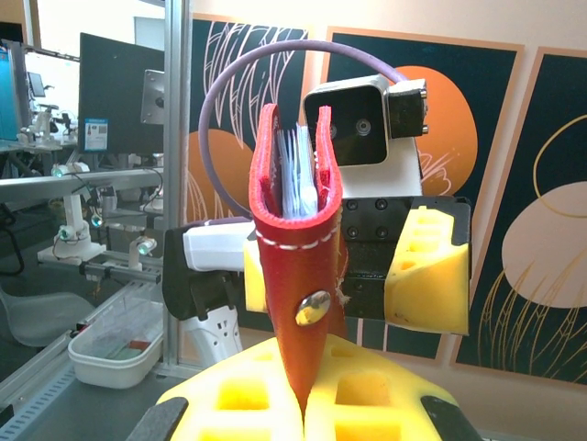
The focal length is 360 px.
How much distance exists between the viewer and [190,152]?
70.9 centimetres

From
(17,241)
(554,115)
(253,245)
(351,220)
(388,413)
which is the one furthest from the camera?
(17,241)

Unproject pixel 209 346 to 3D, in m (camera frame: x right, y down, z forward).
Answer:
(-0.111, 0.162, 0.480)

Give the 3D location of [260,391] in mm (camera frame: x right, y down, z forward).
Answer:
(-7, 33, 71)

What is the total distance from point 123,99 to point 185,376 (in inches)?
23.92

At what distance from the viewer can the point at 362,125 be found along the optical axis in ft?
0.634

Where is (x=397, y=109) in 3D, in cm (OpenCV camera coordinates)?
(5.3, -5.8, 18.4)

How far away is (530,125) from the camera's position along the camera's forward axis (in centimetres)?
62.4

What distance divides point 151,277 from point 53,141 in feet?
10.076

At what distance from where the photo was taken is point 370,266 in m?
0.203

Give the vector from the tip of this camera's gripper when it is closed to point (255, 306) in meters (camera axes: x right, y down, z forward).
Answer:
(-0.018, 0.001, 0.062)

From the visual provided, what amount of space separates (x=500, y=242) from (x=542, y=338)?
0.234 metres

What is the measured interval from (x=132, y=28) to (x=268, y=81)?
183.74 inches

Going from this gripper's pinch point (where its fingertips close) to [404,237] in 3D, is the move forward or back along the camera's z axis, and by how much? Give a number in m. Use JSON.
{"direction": "forward", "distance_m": 0.056}

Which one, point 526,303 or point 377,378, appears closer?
point 377,378

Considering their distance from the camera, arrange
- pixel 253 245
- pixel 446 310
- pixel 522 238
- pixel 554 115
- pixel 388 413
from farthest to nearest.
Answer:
pixel 522 238 > pixel 554 115 > pixel 253 245 > pixel 446 310 > pixel 388 413

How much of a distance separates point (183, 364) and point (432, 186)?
2.167ft

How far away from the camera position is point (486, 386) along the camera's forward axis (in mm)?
778

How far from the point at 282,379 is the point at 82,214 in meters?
1.381

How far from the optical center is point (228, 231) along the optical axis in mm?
413

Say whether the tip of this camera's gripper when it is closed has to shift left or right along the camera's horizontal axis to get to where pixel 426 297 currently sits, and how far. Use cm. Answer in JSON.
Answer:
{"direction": "right", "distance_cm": 4.5}

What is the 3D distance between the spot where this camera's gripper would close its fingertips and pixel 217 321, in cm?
41.9

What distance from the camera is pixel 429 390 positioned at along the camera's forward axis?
64 mm

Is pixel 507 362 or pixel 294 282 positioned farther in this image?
pixel 507 362

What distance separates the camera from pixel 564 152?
630 millimetres

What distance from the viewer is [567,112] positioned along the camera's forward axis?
2.006 feet

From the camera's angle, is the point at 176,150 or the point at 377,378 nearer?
the point at 377,378
